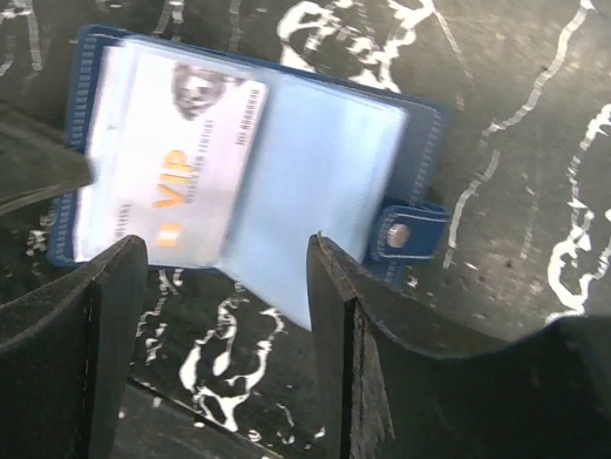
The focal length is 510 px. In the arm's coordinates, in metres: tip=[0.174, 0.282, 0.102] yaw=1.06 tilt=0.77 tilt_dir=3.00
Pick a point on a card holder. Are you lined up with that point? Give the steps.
Card holder: pixel (374, 210)
Spot straight below the gripper: (285, 201)
Error right in the image ≈ 0.038 m
Error up in the image ≈ 0.000 m
Image right, in the arm's axes = (cos(yaw), sin(yaw)) = (cos(1.06), sin(1.06)) = (0.489, 0.872)
Image up, in the arm's axes = (-sin(yaw), cos(yaw)) = (-0.872, 0.489)
Move = error right × image right + error up × image up = 0.038 × (0.489, 0.872) + 0.000 × (-0.872, 0.489) = (0.019, 0.033) m
Target = tip + move = (0.174, 0.282) + (0.019, 0.033) = (0.193, 0.315) m
Length of the move = √(0.019² + 0.033²) = 0.038 m
Lined up (within 0.02 m)? 0.038 ≥ 0.02, so no
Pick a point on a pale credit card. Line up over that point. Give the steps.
Pale credit card: pixel (195, 106)
Spot straight below the gripper: (285, 201)
Error right in the image ≈ -0.035 m
Error up in the image ≈ 0.040 m
Image right, in the arm's axes = (cos(yaw), sin(yaw)) = (cos(1.06), sin(1.06)) = (0.489, 0.872)
Image up, in the arm's axes = (-sin(yaw), cos(yaw)) = (-0.872, 0.489)
Move = error right × image right + error up × image up = -0.035 × (0.489, 0.872) + 0.040 × (-0.872, 0.489) = (-0.052, -0.011) m
Target = tip + move = (0.174, 0.282) + (-0.052, -0.011) = (0.122, 0.271) m
Length of the move = √((-0.052)² + (-0.011)²) = 0.053 m
Lined up before moving (within 0.02 m)? 0.053 ≥ 0.02, so no
